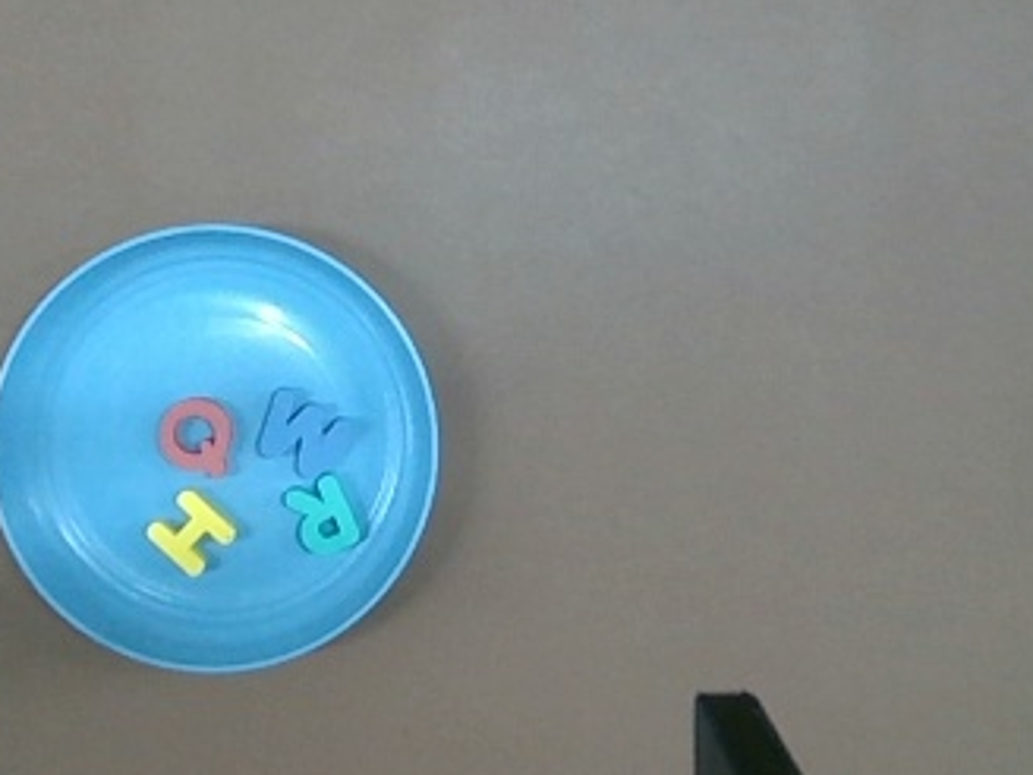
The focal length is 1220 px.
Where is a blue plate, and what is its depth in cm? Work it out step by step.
Pixel: (206, 549)
Endpoints: (212, 228), (212, 669)
Apparent size = 669 - 228 = 441 px
Actual size ≈ 19.6 cm
Depth = focal length * actual size / apparent size = 1220 * 19.6 / 441 = 54.2 cm
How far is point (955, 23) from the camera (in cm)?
56.3
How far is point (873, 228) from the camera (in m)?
0.564
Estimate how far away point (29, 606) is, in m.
0.558
